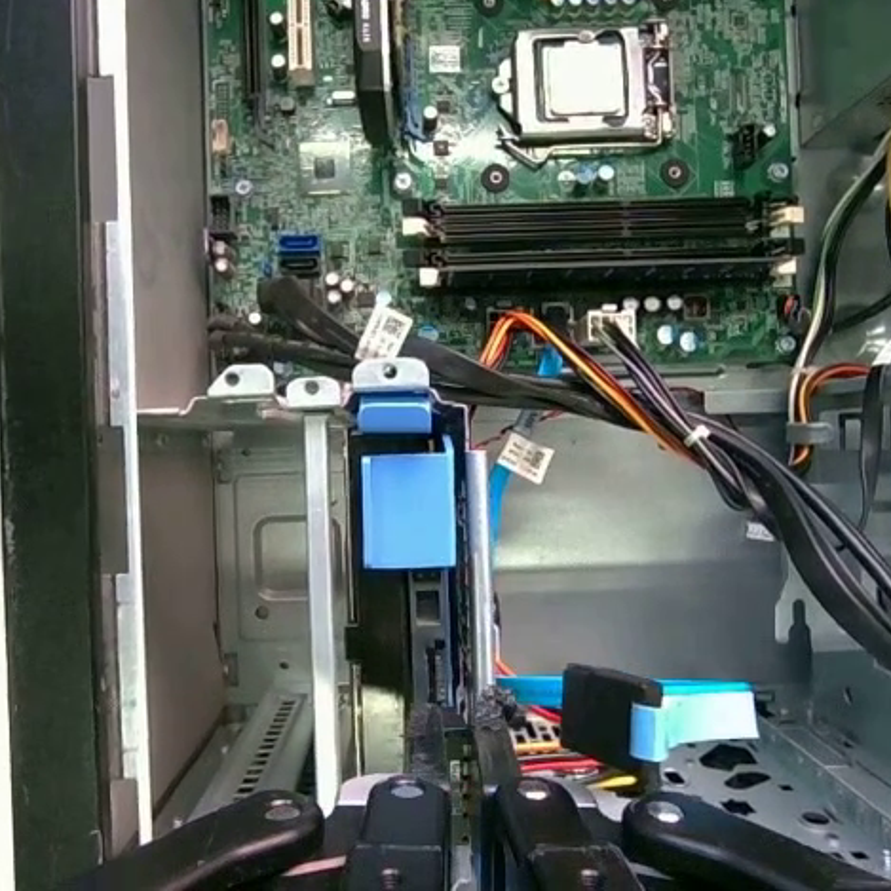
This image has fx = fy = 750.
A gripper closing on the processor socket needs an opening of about 0.047 meters.
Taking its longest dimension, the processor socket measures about 0.073 meters.
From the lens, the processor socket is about 0.309 meters away.
